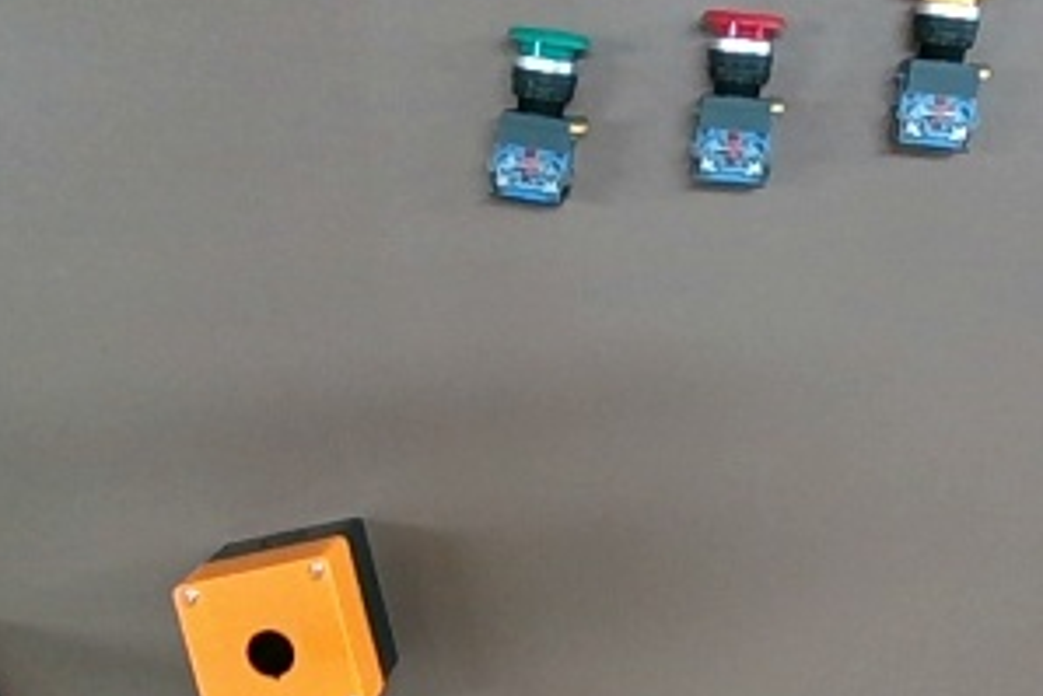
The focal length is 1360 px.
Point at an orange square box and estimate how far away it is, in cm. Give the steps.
Location: (288, 638)
Endpoints: (191, 659), (381, 611)
Apparent span = √((381 - 191)² + (659 - 611)²) = 196 px
Physical span ≈ 8.4 cm
Distance from the camera = focal length · physical span / apparent span = 1360 · 8.4 / 196 = 58.3 cm
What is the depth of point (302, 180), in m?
0.64
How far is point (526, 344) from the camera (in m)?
0.65
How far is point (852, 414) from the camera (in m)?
0.65
